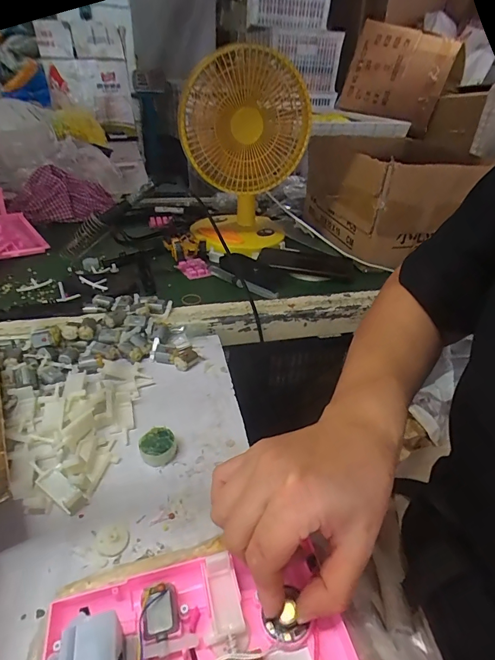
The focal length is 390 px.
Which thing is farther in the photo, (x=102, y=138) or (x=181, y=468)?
(x=102, y=138)

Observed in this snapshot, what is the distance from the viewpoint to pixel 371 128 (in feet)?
4.548

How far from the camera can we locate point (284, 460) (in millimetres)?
221

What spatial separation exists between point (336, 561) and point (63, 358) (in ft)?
1.193

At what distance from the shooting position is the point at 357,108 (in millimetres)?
1608

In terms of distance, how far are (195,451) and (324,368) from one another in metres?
0.709

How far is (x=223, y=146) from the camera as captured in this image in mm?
659

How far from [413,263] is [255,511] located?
11.24 inches

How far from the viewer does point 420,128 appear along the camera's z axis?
59.30 inches

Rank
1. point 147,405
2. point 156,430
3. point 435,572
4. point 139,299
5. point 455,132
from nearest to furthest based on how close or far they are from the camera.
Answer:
point 435,572 < point 156,430 < point 147,405 < point 139,299 < point 455,132

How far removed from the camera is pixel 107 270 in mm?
663

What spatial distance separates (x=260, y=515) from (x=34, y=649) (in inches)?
5.98

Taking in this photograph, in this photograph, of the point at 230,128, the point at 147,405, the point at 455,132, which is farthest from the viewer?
the point at 455,132

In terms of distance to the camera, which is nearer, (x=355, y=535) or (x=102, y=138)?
(x=355, y=535)

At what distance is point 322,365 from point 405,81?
119.1 centimetres

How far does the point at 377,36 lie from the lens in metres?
1.491

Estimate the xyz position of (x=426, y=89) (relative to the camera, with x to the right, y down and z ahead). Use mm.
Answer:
(678, -913, 1486)

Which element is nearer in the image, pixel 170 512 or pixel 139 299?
pixel 170 512

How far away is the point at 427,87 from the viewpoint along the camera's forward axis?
1.486m

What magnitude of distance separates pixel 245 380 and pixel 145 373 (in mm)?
604

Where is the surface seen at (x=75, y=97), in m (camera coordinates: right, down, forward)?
(-0.625, -0.844, 1.422)

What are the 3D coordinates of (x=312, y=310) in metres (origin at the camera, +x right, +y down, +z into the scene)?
(0.095, -0.028, 0.571)

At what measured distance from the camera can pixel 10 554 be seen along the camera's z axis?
28.9 centimetres
